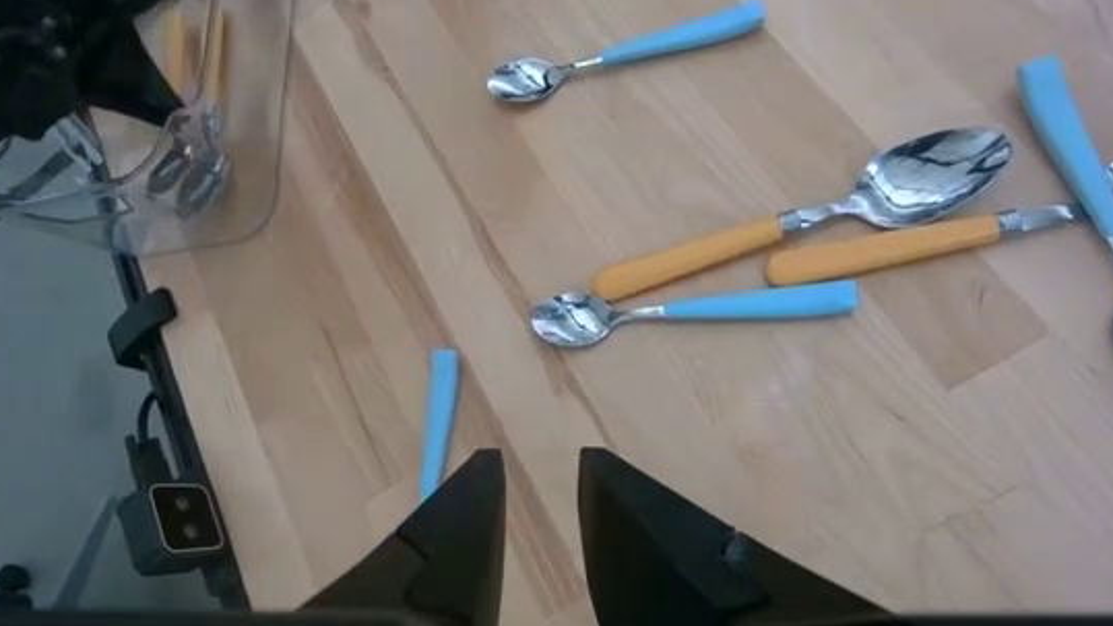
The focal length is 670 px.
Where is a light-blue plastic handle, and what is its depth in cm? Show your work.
Position in the image: (1045, 96)
Endpoints: (1032, 60), (1107, 237)
Span in pixels = sqrt((1107 - 1032)**2 + (237 - 60)**2) = 192 px
Actual span ~ 8.7 cm
Distance from the camera = focal length * actual span / span in pixels = 670 * 8.7 / 192 = 30.4 cm
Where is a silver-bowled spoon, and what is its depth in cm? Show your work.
Position in the image: (527, 77)
Endpoints: (490, 89), (763, 20)
Span in pixels = sqrt((763 - 490)**2 + (89 - 20)**2) = 282 px
Actual span ~ 15.3 cm
Distance from the camera = focal length * actual span / span in pixels = 670 * 15.3 / 282 = 36.4 cm
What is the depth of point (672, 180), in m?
0.360
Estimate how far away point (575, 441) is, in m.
0.348
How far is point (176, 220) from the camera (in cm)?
48.3
